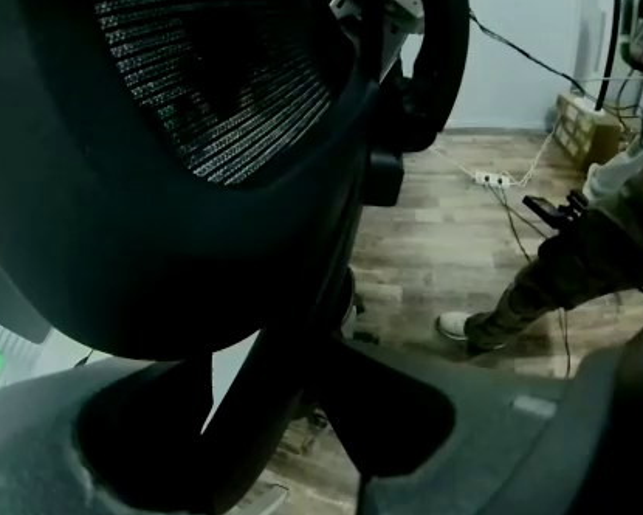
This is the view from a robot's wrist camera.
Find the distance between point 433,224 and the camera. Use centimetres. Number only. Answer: 127.9
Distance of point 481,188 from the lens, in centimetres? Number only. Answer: 133.0
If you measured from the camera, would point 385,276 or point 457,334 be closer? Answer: point 457,334
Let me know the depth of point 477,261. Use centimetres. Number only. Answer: 110.2
